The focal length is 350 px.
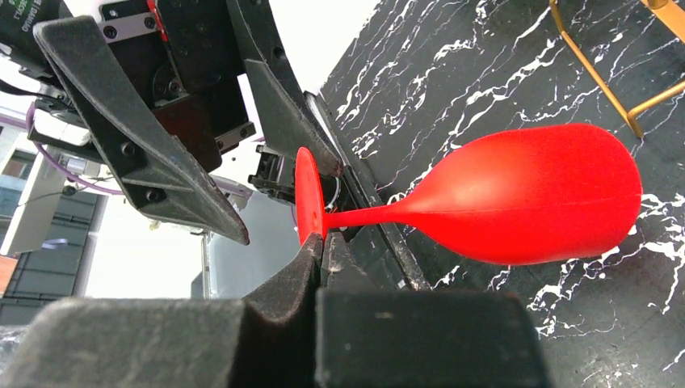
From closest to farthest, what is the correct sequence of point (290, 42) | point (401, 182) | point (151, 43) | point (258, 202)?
point (151, 43) < point (401, 182) < point (290, 42) < point (258, 202)

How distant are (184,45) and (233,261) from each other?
2.390 ft

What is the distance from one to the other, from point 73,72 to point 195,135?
7.2cm

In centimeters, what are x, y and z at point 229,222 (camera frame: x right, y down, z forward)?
(-5.3, 1.2, 16.3)

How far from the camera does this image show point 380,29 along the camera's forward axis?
635 millimetres

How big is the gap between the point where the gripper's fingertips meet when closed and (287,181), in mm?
359

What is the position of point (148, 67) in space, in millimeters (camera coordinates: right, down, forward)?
(-107, -71, 191)

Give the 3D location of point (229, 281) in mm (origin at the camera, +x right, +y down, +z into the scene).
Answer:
(-275, 203, 843)

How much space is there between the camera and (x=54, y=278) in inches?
80.55

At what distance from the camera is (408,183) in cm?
48.2

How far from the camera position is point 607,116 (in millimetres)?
316

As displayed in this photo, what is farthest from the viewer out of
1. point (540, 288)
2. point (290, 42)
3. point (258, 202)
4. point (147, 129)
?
point (258, 202)

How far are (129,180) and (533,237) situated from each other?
210 millimetres

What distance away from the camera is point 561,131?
0.605ft

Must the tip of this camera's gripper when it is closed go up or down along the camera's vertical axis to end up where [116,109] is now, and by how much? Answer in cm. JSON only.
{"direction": "up", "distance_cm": 5.7}

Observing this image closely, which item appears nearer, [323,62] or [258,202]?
[323,62]

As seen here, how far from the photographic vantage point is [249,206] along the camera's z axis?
2.854ft

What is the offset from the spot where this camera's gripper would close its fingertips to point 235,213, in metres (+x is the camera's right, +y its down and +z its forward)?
(-0.042, -0.010, 0.014)

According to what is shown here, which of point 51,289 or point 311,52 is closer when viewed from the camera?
point 311,52

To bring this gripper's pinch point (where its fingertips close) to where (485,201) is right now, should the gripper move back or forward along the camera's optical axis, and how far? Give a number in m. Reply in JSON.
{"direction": "forward", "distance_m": 0.022}

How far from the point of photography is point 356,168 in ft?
1.90

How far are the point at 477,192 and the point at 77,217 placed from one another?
291.0cm

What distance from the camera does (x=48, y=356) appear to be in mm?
30

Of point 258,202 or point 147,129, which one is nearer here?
point 147,129

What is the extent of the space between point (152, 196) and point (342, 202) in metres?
0.39

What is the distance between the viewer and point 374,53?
2.065 ft

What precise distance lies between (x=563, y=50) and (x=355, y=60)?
0.39 m
